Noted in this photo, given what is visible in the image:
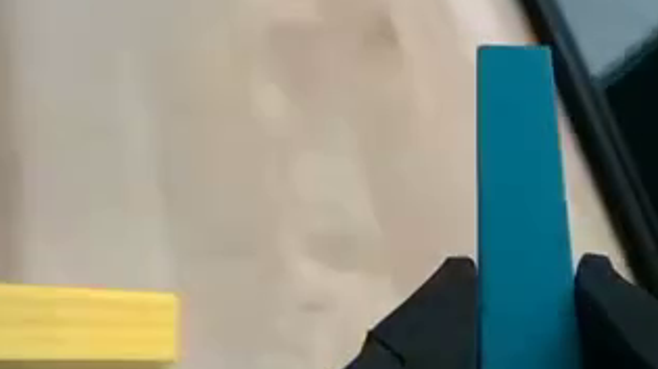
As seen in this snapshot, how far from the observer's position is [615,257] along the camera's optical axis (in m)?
0.370

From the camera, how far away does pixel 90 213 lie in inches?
10.53

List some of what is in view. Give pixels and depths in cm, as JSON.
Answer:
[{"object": "long teal block", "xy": [517, 201], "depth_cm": 11.1}]

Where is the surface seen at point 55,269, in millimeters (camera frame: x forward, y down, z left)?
(254, 29, 91)

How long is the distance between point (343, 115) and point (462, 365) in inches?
10.84

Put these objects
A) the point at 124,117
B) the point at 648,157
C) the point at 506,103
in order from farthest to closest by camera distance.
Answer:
the point at 648,157, the point at 124,117, the point at 506,103

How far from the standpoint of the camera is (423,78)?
14.83 inches

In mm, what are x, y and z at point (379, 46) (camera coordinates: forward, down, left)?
(374, -76, -29)

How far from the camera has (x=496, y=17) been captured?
433 mm

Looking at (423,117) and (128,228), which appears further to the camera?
(423,117)

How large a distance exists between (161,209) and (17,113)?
0.203 ft

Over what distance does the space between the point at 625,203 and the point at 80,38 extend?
0.960 ft

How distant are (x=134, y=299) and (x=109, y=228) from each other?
35 millimetres

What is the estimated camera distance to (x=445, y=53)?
15.57 inches

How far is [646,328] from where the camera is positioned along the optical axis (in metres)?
0.073

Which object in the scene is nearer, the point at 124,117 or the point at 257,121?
the point at 124,117

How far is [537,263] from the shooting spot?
0.103 metres

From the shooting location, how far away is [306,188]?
31.1cm
